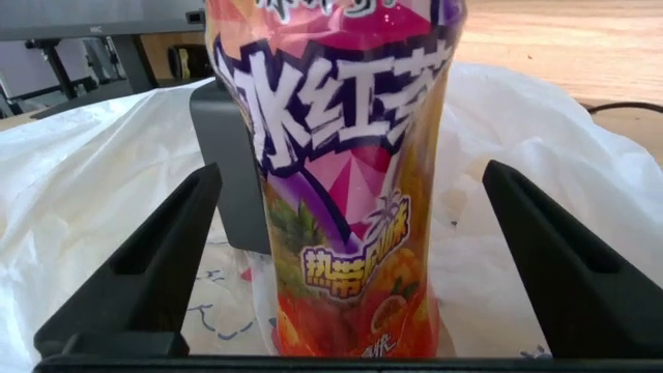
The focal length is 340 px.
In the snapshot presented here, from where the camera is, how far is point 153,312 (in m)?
0.073

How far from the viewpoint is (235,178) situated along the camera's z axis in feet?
0.513

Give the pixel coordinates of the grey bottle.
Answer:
(233,207)

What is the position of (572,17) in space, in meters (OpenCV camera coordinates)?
(0.261, -0.184, 0.362)

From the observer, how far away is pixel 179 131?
0.728 ft

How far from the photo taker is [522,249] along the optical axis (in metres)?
0.100

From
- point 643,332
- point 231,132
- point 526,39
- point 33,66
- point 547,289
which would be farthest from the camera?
point 33,66

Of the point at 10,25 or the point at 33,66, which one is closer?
the point at 10,25

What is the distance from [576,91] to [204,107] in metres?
0.430

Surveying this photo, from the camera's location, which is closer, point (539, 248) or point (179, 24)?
point (539, 248)

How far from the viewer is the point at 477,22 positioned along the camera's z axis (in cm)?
40.5

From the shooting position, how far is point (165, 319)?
7.8 cm

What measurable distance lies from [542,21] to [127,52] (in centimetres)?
57.6

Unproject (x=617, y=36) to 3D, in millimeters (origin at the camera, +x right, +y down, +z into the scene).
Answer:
(301, -158, 352)

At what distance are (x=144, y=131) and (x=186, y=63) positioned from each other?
52.5cm

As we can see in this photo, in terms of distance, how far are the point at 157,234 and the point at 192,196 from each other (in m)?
0.017

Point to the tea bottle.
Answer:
(342, 155)

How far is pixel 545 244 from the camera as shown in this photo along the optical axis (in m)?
0.089

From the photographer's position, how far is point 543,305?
89 mm
